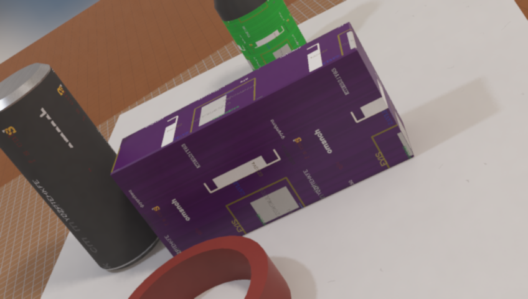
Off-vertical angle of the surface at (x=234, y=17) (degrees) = 1
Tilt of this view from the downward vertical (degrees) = 65
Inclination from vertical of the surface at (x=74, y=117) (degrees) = 0
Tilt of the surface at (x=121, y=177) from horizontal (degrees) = 90
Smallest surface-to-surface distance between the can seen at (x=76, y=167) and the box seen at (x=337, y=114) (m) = 0.015
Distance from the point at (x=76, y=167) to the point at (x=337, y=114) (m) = 0.161
